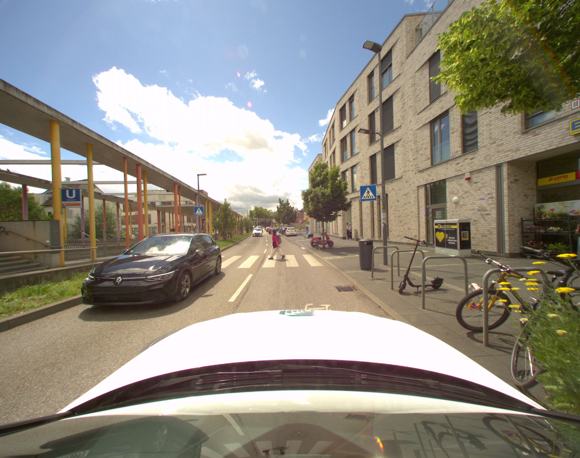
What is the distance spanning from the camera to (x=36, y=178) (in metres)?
18.6

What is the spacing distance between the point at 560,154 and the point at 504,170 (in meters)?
1.49

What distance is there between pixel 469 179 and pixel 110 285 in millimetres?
13148

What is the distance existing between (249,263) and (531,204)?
11.5 metres

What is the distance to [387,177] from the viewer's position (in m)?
16.2

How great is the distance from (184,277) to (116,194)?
28361 mm

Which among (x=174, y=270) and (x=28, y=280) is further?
(x=28, y=280)

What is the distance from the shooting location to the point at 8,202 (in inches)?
1003

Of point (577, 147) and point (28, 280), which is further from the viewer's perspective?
point (577, 147)

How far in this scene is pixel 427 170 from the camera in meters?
12.3

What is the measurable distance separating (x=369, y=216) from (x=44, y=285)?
18159mm

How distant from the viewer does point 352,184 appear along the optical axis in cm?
2123

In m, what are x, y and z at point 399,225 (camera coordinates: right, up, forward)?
(7.26, 0.16, 14.92)

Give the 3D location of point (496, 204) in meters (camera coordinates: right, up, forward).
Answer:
(8.08, 0.92, 8.66)

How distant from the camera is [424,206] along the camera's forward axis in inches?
501

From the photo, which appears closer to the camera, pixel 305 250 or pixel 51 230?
pixel 51 230

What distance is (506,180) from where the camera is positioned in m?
8.32

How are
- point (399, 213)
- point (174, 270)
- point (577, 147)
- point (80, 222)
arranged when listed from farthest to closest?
point (80, 222) → point (399, 213) → point (577, 147) → point (174, 270)

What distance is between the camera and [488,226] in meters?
9.05

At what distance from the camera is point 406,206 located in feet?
46.7

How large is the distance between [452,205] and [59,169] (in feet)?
59.3

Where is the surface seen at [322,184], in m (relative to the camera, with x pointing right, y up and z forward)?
(2.13, 3.14, 16.04)

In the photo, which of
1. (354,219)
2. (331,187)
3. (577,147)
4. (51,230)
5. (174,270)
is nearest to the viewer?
(174,270)
